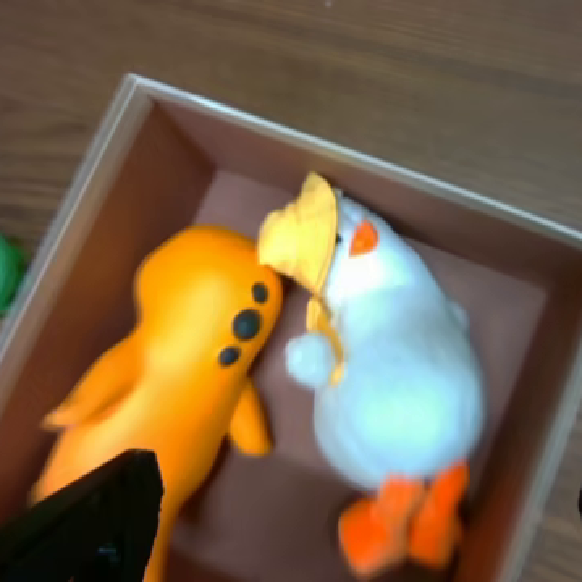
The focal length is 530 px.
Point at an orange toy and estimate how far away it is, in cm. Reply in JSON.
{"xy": [164, 396], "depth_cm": 21.4}
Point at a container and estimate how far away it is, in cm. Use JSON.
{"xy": [193, 162], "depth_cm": 25.9}
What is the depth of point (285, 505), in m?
0.258
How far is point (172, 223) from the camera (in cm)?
26.1
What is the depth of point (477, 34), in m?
0.290
